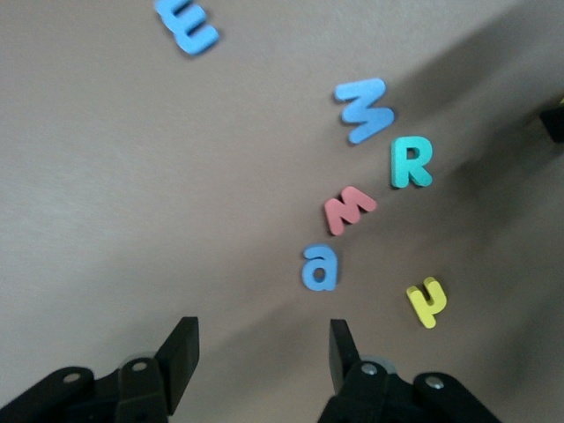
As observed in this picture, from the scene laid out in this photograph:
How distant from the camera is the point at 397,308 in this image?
0.26m

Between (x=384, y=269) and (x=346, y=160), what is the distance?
0.09m

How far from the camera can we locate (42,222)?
0.775 ft

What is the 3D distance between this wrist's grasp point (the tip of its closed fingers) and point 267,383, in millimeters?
126

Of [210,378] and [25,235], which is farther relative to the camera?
[210,378]

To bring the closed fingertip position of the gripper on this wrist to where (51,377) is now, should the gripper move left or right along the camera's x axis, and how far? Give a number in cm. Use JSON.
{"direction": "left", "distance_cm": 6.2}

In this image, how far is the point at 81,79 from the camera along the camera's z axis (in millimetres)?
218

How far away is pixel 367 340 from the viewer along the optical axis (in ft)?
0.86

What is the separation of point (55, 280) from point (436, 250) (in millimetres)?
278

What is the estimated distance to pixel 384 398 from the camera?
0.10 meters

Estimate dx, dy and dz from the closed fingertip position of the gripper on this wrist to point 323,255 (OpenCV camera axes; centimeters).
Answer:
(3.8, -3.4, 7.7)

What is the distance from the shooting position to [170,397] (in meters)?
0.12

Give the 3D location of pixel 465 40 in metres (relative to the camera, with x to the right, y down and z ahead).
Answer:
(0.118, -0.114, 0.221)

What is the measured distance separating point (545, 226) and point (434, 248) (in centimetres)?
8.3

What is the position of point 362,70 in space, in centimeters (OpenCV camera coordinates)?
(5.1, -9.5, 22.2)

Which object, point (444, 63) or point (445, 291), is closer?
point (444, 63)

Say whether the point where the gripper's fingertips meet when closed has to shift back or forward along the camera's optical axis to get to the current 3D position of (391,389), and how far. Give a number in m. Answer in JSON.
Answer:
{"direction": "back", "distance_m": 0.055}

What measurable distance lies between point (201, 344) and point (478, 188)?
0.766ft

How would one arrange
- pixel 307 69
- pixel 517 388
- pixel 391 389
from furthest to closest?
pixel 517 388, pixel 307 69, pixel 391 389

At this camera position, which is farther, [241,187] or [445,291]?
[445,291]

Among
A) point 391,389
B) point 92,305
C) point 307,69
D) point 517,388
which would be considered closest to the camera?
point 391,389

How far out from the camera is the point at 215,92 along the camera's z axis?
0.729ft

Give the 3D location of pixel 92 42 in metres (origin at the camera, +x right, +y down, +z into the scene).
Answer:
(-0.121, -0.109, 0.214)

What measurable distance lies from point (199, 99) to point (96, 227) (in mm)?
115

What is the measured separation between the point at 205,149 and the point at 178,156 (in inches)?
0.75

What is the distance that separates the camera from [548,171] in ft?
0.79

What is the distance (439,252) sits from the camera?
250 mm
